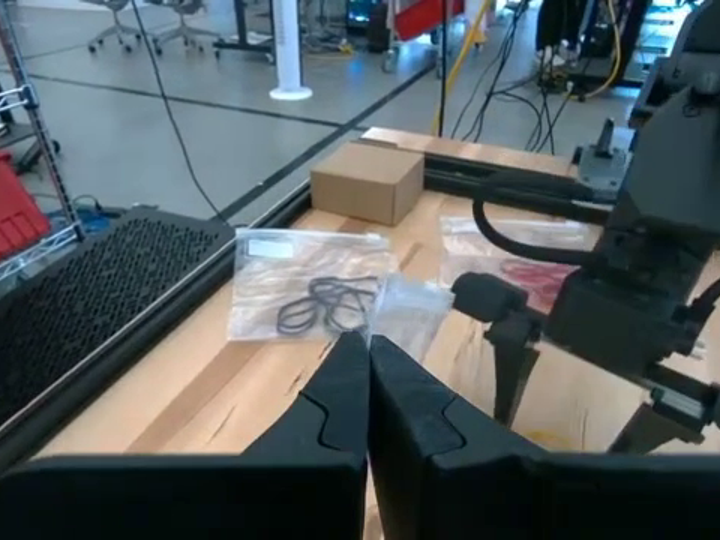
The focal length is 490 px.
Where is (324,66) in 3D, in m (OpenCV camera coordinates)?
(-0.320, -1.788, 4.270)

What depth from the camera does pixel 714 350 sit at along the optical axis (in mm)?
414

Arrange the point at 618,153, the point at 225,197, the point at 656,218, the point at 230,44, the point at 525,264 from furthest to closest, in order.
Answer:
the point at 230,44 → the point at 225,197 → the point at 618,153 → the point at 525,264 → the point at 656,218

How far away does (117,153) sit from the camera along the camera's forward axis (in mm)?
2702

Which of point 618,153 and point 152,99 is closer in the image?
point 618,153

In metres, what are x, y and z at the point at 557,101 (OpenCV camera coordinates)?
(1.348, -1.163, 3.463)

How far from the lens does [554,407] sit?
0.36 m

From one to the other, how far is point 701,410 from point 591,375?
0.399 feet

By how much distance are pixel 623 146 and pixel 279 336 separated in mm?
558

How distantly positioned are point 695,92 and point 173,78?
14.332 ft

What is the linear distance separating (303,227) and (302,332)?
175mm

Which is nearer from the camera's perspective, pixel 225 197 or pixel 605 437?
pixel 605 437

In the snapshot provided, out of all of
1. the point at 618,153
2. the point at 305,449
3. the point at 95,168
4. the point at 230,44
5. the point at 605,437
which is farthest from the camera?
the point at 230,44

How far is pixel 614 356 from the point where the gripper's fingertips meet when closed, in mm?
185

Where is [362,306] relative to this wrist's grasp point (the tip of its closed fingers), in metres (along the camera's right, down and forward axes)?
(0.000, 0.013, 0.333)

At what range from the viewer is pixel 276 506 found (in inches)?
1.37

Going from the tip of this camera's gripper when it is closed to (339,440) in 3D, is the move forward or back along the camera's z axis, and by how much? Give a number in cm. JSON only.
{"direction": "back", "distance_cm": 4.9}

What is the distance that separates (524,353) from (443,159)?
0.41m

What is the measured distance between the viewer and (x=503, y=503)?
4.4cm

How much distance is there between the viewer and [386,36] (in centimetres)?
432.5

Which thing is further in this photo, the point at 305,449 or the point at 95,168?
the point at 95,168

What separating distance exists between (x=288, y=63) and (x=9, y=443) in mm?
3458

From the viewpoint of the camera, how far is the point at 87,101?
3.49 metres

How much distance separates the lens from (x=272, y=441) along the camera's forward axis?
60 mm

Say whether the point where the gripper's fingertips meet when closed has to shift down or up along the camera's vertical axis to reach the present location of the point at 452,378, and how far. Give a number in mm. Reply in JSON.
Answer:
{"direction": "down", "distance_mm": 63}

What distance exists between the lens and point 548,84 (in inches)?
140.20

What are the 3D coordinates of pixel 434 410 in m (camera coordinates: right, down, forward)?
(0.010, 0.020, 0.070)
